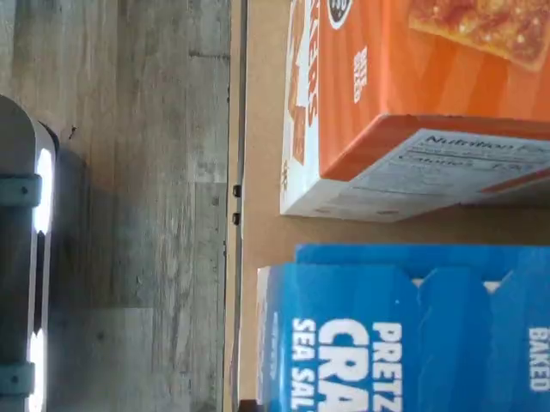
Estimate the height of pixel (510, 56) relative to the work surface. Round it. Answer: 8 in.
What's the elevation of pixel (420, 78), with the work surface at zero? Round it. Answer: 8 in.
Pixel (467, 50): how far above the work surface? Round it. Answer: 8 in.
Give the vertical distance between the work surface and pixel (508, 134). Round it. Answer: 8 in.
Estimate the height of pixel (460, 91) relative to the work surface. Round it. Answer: 8 in.
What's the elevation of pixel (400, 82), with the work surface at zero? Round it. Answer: 8 in.
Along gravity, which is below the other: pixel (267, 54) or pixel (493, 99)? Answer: Pixel (267, 54).
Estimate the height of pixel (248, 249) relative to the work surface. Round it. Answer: 0 in.
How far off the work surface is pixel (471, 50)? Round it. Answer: 8 in.
